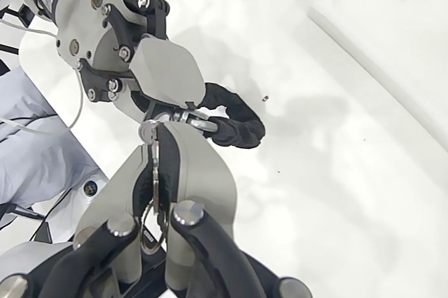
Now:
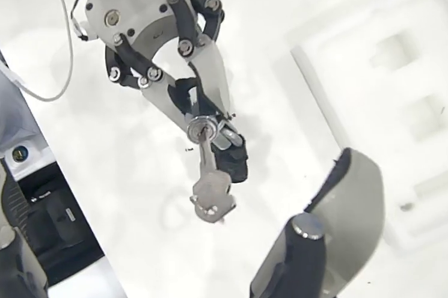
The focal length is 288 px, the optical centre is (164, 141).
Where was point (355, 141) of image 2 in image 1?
[407, 87]
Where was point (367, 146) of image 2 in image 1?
[423, 89]
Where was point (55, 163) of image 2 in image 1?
hidden
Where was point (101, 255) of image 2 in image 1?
hidden
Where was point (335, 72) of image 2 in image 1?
[360, 20]
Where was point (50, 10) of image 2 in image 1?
hidden
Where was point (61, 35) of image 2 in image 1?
hidden
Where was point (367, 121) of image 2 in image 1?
[414, 60]
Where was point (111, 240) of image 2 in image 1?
hidden
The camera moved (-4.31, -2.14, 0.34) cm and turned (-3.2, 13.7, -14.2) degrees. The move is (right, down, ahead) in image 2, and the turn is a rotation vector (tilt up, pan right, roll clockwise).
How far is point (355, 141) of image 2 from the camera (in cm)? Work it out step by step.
Match in image 1: (407, 87)
Lens distortion: too large to triangulate
Depth by eye: about 36.4 cm
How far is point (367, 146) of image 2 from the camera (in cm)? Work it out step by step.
Match in image 1: (423, 89)
Lens distortion: too large to triangulate
Depth by eye: about 36.3 cm
